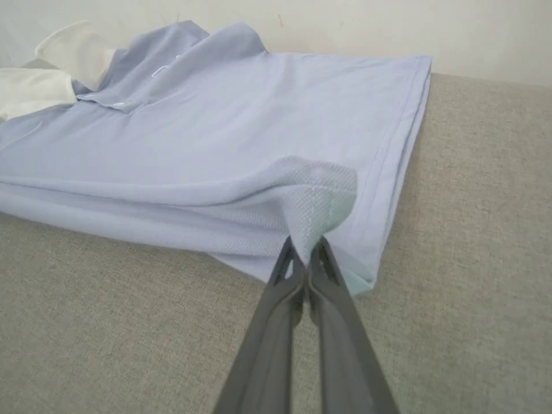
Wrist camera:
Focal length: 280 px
Could you estimate how far the surface at (506, 268) is from the camera, in cm?
Answer: ~15.2 cm
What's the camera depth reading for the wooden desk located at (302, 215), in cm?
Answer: I don't see a wooden desk.
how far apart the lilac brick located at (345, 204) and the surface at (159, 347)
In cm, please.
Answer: I can't tell, because I don't see any lilac brick.
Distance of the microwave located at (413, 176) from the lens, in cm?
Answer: I don't see any microwave in this image.
Calculate the distance from the garment located at (218, 131) to the surface at (286, 102). In cm, please.
Answer: ~7.0 cm
